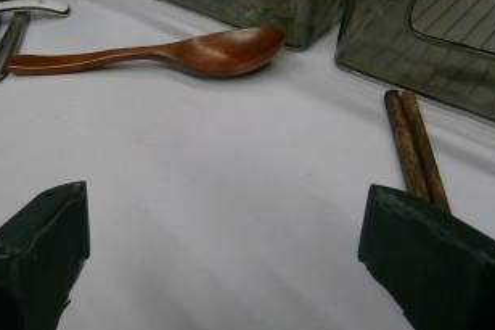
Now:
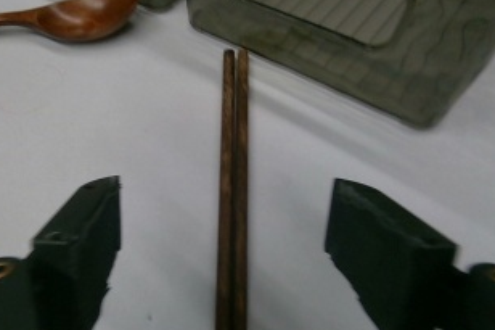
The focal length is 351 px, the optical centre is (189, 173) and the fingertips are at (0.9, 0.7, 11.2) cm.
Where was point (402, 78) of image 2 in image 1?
out of view
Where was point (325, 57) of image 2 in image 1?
out of view
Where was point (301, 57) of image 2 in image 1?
[484, 99]
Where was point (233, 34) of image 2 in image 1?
[392, 74]
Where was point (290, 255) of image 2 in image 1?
out of view
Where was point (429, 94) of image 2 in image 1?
out of view
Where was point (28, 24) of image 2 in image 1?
[163, 59]
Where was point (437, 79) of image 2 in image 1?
out of view
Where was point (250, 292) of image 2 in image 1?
out of view
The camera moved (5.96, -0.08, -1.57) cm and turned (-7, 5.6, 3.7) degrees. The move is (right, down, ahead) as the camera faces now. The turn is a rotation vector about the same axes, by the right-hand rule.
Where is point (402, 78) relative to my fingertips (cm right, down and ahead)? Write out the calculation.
Match in image 1: out of view, so can't triangulate
Depth ~ 14.9 cm
Right of the camera ~ 9.2 cm
Down from the camera ~ -4.1 cm
From the fingertips = (right, down, depth) - fingertips = (9.2, -4.1, 14.9) - (0.9, 0.7, 11.2) = (8.3, -4.8, 3.7) cm
Is that point where the fingertips would close? no
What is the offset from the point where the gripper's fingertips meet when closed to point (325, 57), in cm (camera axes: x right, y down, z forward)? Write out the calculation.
Match in image 1: out of view, so can't triangulate
Depth ~ 16.7 cm
Right of the camera = (x - centre x) * depth / focal length = (325 - 189) * 16.7 / 351 = 6.5 cm
Down from the camera = (y - centre y) * depth / focal length = (57 - 173) * 16.7 / 351 = -5.5 cm
From the fingertips = (right, down, depth) - fingertips = (6.5, -5.5, 16.7) - (0.9, 0.7, 11.2) = (5.6, -6.2, 5.5) cm
Is that point where the fingertips would close? no
